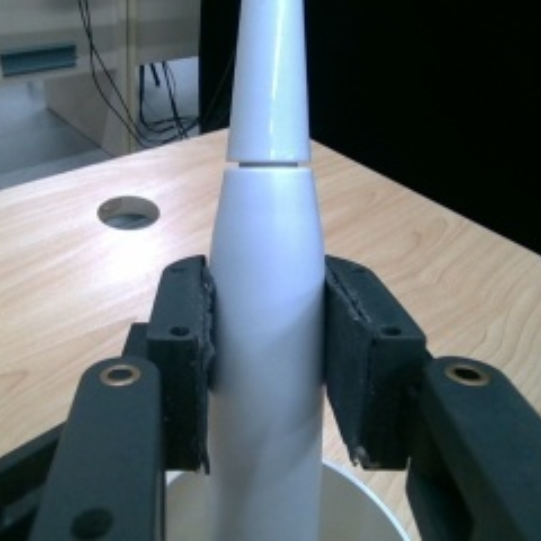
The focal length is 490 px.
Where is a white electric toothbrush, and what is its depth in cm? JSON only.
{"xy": [267, 262], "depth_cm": 9.2}
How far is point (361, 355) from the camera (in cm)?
7.8
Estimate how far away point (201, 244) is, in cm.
37.4
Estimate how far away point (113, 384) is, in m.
0.07
